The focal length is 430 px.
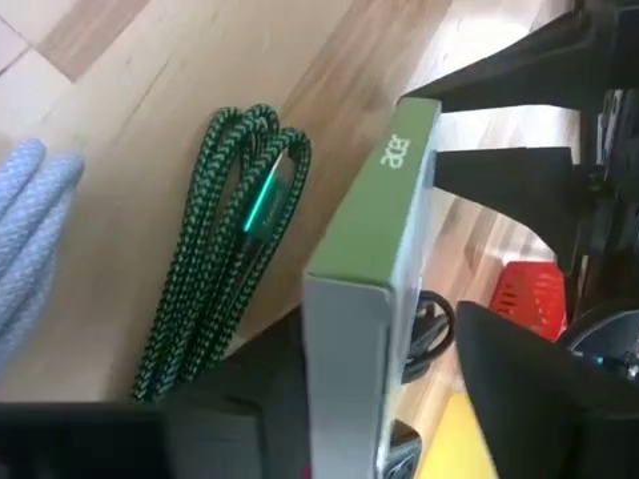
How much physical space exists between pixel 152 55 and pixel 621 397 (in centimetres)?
11.1

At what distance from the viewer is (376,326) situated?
0.068 m

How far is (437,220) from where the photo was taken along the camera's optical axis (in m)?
0.236

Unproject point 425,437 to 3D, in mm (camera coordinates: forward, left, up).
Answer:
(293, -74, -137)

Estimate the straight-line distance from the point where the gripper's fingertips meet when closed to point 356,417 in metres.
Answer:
0.032

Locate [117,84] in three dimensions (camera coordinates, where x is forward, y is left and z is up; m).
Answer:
(0.096, 0.043, 0.033)

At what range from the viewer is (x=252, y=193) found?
11.2 centimetres

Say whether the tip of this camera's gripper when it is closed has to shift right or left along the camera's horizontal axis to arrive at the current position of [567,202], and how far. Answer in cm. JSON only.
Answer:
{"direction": "right", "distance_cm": 7.4}

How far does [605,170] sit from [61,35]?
0.173 m

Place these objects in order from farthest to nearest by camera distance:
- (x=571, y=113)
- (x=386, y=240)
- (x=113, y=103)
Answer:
(x=571, y=113) > (x=113, y=103) > (x=386, y=240)

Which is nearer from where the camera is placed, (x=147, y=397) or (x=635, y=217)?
(x=147, y=397)

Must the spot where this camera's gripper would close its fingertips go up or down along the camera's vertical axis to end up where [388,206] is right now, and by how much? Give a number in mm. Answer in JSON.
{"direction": "up", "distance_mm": 25}

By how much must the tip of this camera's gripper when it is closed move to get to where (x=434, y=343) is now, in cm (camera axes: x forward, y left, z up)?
(9.7, -3.8, -3.1)

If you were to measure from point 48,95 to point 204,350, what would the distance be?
0.066 m

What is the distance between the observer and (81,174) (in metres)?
0.093

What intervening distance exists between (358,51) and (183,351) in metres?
0.117

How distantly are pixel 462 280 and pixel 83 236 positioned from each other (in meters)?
0.242

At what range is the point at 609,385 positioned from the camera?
0.061m

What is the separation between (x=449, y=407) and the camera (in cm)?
31.2

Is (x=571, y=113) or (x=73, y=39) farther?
(x=571, y=113)

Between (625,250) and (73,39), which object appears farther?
(625,250)

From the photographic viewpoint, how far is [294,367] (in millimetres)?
75

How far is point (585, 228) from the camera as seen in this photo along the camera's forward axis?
0.498 feet

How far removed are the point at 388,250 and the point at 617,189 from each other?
0.123 meters

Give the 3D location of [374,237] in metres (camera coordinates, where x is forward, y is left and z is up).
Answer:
(0.075, -0.010, 0.000)

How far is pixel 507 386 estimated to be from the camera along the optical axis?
0.249 ft

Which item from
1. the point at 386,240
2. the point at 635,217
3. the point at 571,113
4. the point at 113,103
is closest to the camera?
the point at 386,240
